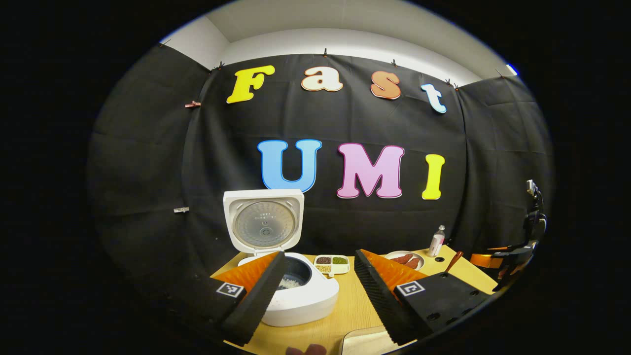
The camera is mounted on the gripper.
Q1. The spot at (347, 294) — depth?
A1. Approximately 16 in

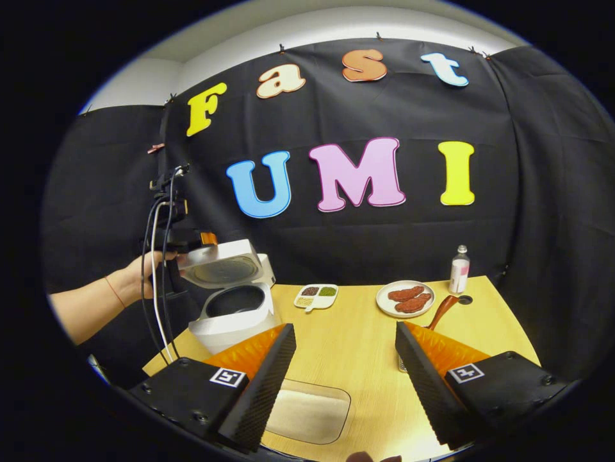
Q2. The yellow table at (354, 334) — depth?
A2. Approximately 21 in

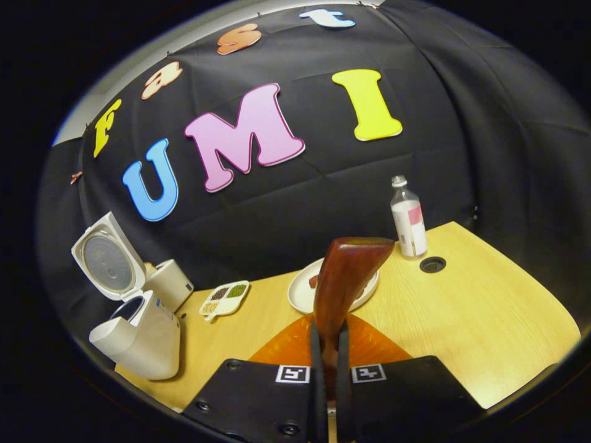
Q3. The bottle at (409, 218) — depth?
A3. Approximately 13 in

